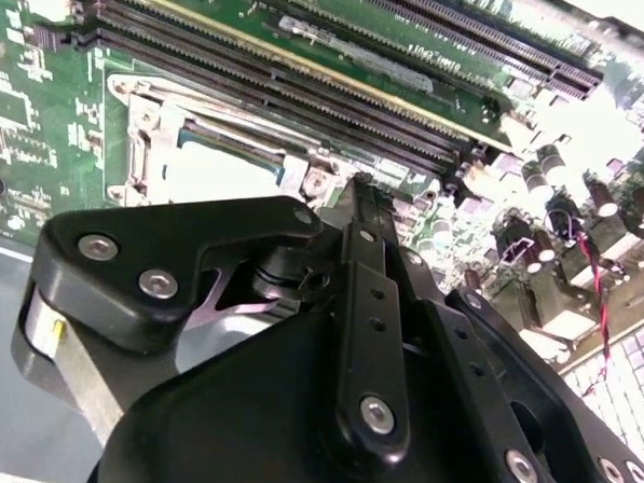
[request] Compute the depth of the spot at pixel (463,71) in camera coordinates. Measure in inches.
[reply] It's about 5.4in away.
[request] closer to camera: the spot at pixel (631,140) or the spot at pixel (383,414)?
[reply] Should be the spot at pixel (383,414).
[request] What's the range from the camera to the spot at pixel (279,343)? Measure in inches.
[reply] 3.0in.
[request] The spot at pixel (383,414) from the spot at pixel (279,343), distance? Measure in inches.
[reply] Around 0.9in.
[request] How far is the spot at pixel (333,464) from me, looking through this camera? Measure in inches.
[reply] 2.4in.
[request] Camera-to-spot at pixel (369,127) range? Measure in inches.
[reply] Depth: 6.2in.
[request] If I'm looking through this camera, how far away is the spot at pixel (214,135)? Measure in inches.
[reply] Looks like 6.5in.
